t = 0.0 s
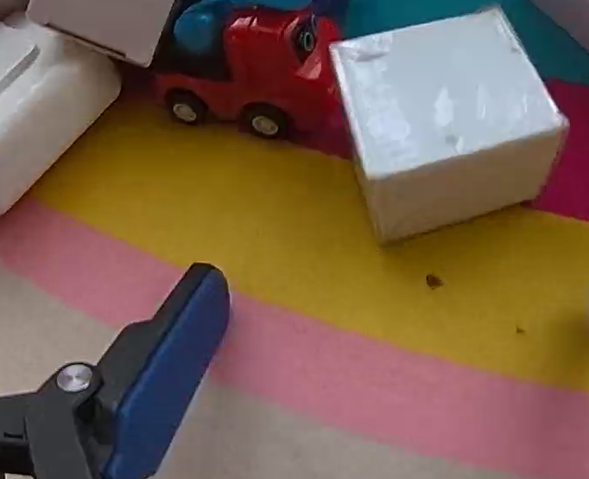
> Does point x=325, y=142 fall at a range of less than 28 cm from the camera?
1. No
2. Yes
2. Yes
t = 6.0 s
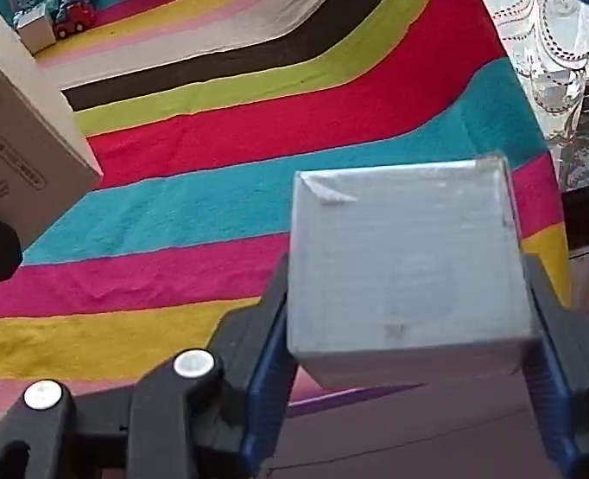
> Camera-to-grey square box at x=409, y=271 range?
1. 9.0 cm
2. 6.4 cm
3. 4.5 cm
1. 9.0 cm
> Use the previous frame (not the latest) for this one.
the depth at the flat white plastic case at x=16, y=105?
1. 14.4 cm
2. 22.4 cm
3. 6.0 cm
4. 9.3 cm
1. 14.4 cm
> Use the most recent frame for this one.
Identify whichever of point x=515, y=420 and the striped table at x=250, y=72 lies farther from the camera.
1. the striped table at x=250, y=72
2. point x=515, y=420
1. the striped table at x=250, y=72
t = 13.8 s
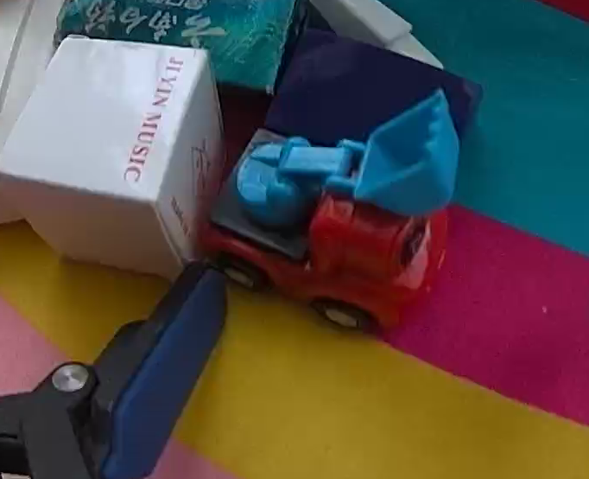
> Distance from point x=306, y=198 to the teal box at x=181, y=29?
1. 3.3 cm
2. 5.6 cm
2. 5.6 cm
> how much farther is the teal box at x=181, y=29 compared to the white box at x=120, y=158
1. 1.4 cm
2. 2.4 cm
2. 2.4 cm
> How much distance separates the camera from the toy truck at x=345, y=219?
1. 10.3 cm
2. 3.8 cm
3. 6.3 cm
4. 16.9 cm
1. 10.3 cm
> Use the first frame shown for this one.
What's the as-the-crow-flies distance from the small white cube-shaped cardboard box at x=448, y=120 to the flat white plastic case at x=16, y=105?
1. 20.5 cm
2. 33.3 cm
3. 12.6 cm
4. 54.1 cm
3. 12.6 cm
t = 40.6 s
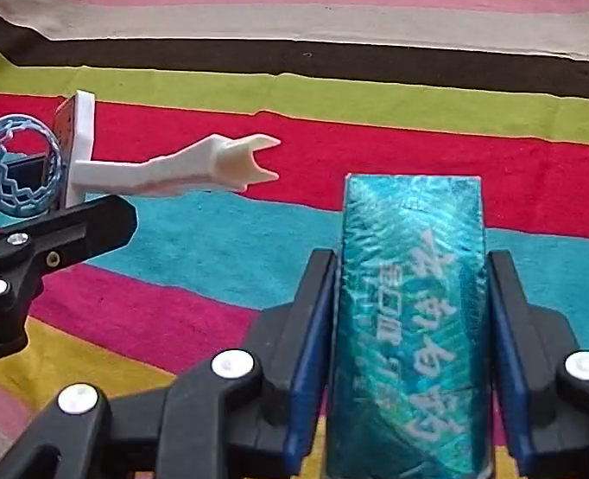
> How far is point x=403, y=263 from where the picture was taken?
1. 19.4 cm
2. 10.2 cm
2. 10.2 cm
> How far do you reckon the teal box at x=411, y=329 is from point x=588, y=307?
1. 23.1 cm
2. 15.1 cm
2. 15.1 cm
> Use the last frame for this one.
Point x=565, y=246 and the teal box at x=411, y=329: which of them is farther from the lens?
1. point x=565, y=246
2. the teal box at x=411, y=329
1. point x=565, y=246
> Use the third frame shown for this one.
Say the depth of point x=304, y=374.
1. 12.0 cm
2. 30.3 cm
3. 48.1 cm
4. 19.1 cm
1. 12.0 cm
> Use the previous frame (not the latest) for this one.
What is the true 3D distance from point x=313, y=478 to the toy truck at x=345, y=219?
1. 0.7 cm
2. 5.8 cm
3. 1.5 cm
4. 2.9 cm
2. 5.8 cm
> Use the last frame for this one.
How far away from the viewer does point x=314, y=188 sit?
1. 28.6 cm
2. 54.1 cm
1. 28.6 cm
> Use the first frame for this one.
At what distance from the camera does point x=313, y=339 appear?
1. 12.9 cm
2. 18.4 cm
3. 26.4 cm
1. 12.9 cm
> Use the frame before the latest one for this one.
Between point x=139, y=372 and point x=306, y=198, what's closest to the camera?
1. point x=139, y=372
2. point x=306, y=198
1. point x=139, y=372
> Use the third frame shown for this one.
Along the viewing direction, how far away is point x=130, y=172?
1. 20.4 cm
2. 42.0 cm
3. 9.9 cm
3. 9.9 cm
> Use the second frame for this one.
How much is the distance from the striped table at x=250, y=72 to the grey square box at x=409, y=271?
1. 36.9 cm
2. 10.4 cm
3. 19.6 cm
1. 36.9 cm
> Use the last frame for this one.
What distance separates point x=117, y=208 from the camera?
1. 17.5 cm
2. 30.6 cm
1. 17.5 cm
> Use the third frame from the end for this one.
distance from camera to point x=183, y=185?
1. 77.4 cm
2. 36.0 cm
2. 36.0 cm
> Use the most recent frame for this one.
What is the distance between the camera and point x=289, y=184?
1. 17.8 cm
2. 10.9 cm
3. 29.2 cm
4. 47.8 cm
3. 29.2 cm
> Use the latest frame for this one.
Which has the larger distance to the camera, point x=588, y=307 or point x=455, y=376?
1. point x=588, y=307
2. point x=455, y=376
1. point x=588, y=307
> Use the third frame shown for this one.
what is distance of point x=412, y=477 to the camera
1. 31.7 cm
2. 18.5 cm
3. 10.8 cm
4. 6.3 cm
3. 10.8 cm
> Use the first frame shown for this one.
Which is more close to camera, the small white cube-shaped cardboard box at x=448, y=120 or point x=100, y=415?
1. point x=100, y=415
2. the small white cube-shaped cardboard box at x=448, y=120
1. point x=100, y=415
